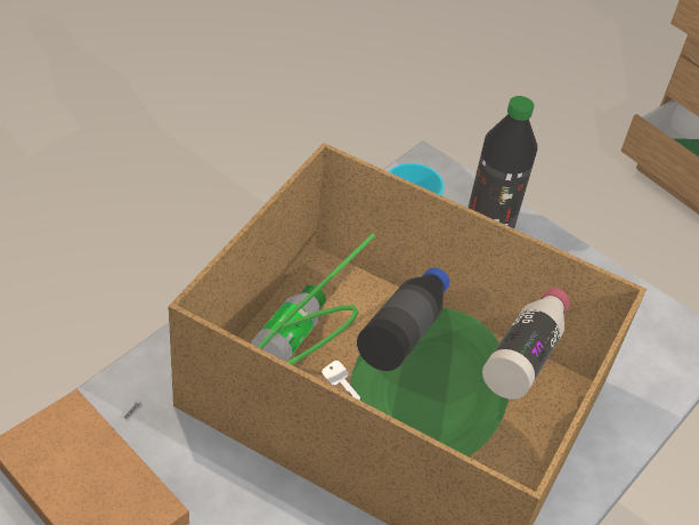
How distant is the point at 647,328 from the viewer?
1319mm

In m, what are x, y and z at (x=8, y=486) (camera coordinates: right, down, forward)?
(-0.347, 0.228, 1.092)

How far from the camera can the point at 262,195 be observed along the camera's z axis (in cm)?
252.5

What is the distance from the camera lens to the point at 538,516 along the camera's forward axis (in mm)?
1124

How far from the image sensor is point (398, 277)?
131.3 cm

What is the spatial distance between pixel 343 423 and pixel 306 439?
0.070m

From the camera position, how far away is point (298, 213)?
125.1 cm

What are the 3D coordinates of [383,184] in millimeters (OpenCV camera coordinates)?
(39, -90, 1224)

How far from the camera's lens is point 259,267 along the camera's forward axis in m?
1.213

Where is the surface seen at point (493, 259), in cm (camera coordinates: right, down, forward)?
(16.3, -0.3, 121.0)

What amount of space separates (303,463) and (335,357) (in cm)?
16.5

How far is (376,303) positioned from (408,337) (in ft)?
0.815

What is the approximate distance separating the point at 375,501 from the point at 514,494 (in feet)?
0.595

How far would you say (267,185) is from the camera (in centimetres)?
255.1

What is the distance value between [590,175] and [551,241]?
4.385 feet

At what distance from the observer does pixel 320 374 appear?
1.220 m

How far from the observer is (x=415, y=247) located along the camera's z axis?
4.142 ft
